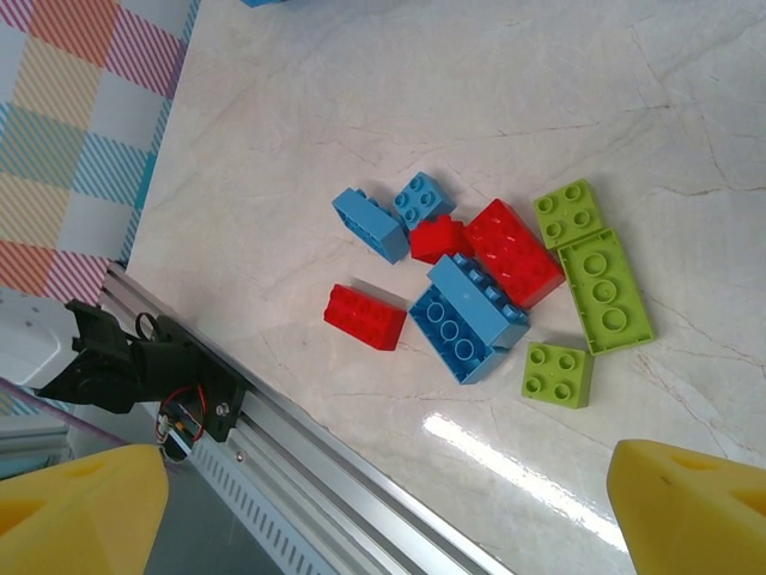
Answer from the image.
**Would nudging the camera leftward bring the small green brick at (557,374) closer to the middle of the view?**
no

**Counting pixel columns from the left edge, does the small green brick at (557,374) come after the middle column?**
yes

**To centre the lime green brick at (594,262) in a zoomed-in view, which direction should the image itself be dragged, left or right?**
left

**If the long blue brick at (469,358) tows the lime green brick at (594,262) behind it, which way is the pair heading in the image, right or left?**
left

